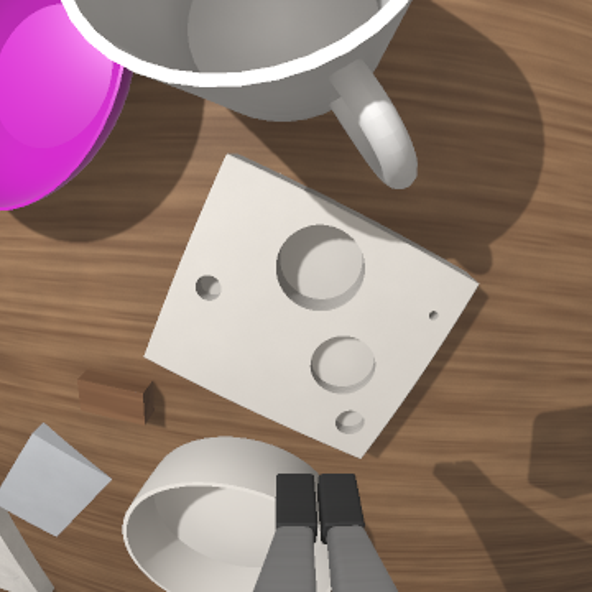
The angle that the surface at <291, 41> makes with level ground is 0°.
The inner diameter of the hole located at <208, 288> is 1.2cm.
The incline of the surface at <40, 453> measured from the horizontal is 13°.
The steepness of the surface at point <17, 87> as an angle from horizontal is 0°.
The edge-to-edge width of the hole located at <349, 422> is 1.4cm.
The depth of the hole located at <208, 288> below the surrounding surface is 0.9cm.
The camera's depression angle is 71°.
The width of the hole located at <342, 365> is 2.9cm.
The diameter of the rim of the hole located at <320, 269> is 3.7cm.
